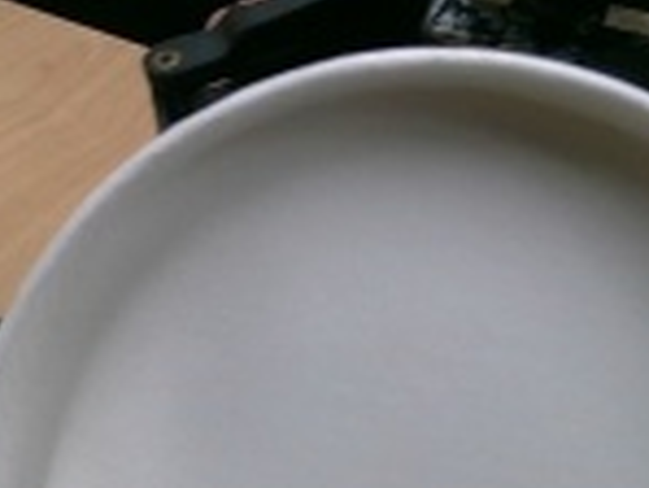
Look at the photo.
The estimated distance from the surface at x=550, y=281 to the surface at x=189, y=346 is 3 centimetres.
The z-distance from the camera to the surface at x=211, y=355 is 8 centimetres.
The camera sees the surface at x=189, y=346 at a depth of 8 centimetres.
Going straight from the surface at x=420, y=342 to the surface at x=307, y=259 covers 1 centimetre.
Along the camera's viewing axis, the surface at x=420, y=342 is 8 centimetres out.
The distance from the camera to the surface at x=307, y=259 comes out to 8 centimetres.
The range from the camera to the surface at x=10, y=28 is 57 centimetres.
